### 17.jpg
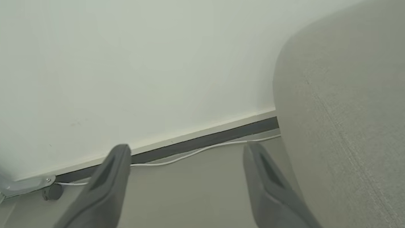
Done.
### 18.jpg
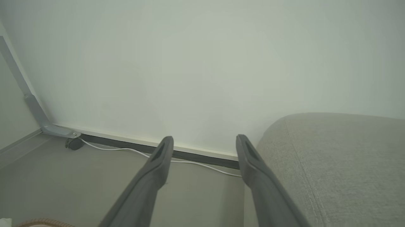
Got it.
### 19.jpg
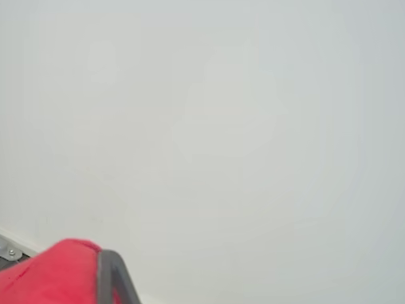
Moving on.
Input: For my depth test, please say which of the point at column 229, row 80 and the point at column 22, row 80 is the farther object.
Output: Farther: the point at column 22, row 80
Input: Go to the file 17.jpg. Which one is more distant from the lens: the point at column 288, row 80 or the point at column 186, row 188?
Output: I'd go with the point at column 186, row 188.
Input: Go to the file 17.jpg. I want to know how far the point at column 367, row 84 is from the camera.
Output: 32.7 cm, roughly.
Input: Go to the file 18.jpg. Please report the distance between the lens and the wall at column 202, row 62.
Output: 46.0 cm.
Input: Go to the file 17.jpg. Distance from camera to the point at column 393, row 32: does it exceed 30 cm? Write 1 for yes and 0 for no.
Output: 1
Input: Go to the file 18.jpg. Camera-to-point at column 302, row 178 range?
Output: Maybe 19.0 cm.
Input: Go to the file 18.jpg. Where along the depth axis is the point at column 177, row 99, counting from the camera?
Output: Estimated at 54.6 cm.
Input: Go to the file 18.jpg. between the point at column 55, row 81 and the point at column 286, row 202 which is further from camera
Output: The point at column 55, row 81 is further.
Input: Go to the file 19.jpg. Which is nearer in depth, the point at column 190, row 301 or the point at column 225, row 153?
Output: That's the point at column 225, row 153.
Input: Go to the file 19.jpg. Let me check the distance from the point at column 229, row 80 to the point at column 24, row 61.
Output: Approximately 38.4 cm.
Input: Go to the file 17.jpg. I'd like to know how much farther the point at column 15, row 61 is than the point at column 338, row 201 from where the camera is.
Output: 41.3 cm more distance.
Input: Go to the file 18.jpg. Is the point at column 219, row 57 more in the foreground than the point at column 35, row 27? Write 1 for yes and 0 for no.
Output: 1
